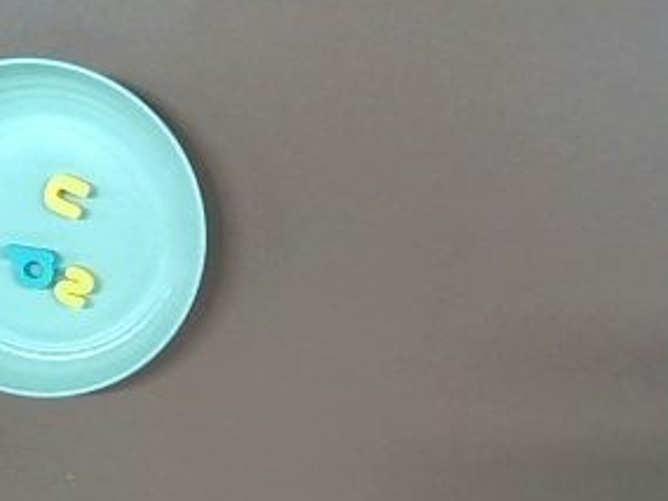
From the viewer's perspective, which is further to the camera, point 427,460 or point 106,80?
point 427,460

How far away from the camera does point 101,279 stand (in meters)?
0.548

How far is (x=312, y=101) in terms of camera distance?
1.761 feet

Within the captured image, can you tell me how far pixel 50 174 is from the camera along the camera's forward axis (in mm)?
539

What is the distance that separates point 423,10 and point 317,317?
0.627 feet

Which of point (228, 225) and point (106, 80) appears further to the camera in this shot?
point (228, 225)

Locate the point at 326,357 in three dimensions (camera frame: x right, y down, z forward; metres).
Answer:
(-0.004, 0.066, 0.559)

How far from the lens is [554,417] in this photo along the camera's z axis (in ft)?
1.850

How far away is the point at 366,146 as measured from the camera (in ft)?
1.772

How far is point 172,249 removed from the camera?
1.771 ft

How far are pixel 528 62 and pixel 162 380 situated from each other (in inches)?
11.50

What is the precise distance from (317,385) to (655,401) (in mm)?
210

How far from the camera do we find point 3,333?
0.554 m

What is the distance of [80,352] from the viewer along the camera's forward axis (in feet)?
1.810

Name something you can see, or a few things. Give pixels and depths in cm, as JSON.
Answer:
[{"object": "pale mint-green plate", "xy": [38, 225], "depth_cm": 54.4}]

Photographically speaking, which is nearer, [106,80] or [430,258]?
[106,80]

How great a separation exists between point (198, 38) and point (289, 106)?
0.066 metres

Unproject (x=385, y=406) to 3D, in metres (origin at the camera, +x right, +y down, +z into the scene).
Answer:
(0.032, 0.098, 0.564)
